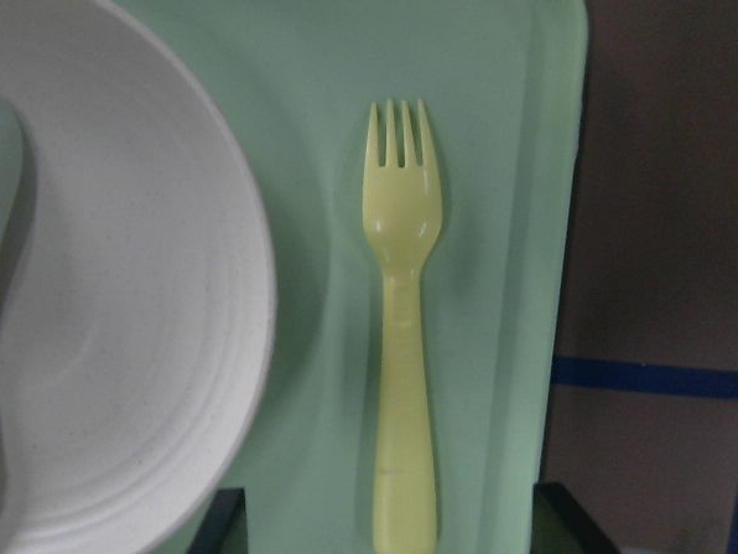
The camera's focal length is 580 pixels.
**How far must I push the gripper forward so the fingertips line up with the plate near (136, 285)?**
Around 3.7 cm.

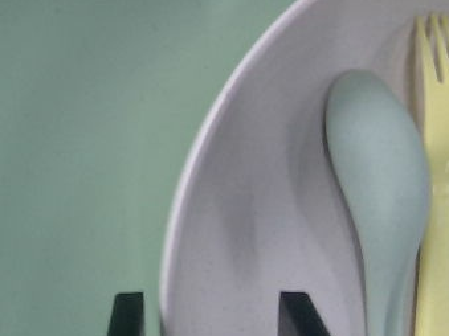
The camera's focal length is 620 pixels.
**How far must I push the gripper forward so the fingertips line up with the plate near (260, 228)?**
Around 3.9 cm.

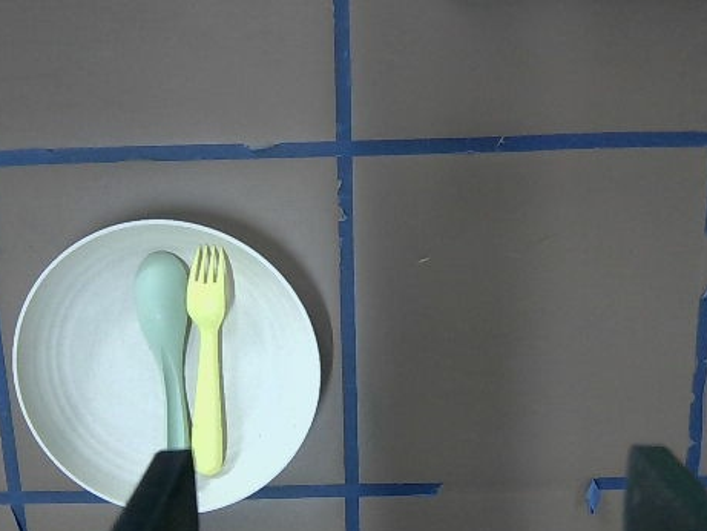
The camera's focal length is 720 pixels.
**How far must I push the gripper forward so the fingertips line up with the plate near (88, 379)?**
Around 31.2 cm.

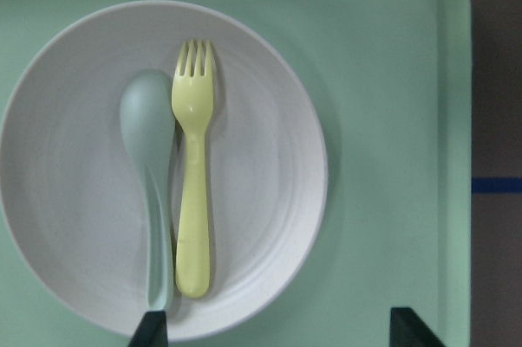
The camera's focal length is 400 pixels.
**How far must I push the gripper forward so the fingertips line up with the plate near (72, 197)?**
Around 10.6 cm.

